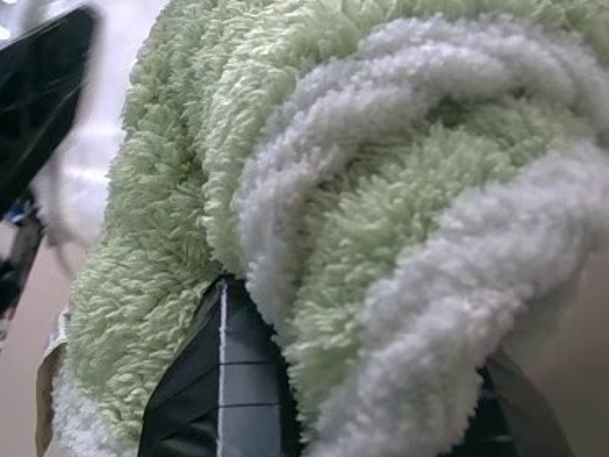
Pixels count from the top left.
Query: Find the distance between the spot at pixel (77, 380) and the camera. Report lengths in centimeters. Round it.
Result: 10 cm
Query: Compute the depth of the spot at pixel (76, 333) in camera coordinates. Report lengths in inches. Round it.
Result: 4 in
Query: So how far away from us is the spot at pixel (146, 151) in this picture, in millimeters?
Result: 101 mm
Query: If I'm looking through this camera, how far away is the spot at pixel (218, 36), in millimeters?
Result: 87 mm
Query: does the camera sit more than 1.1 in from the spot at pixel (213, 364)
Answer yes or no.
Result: yes
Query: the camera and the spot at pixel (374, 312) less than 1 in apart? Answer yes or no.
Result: no
